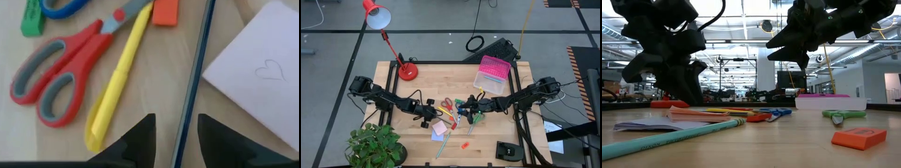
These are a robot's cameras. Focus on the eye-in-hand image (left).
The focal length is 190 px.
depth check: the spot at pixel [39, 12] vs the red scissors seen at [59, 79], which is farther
the spot at pixel [39, 12]
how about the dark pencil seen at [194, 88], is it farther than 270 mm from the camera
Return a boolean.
false
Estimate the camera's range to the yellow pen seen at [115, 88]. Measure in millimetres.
148 mm
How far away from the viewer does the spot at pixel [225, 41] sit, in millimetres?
147 mm
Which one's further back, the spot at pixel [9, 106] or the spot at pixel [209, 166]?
the spot at pixel [9, 106]
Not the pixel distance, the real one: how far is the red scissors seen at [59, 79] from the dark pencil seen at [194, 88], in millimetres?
111 mm
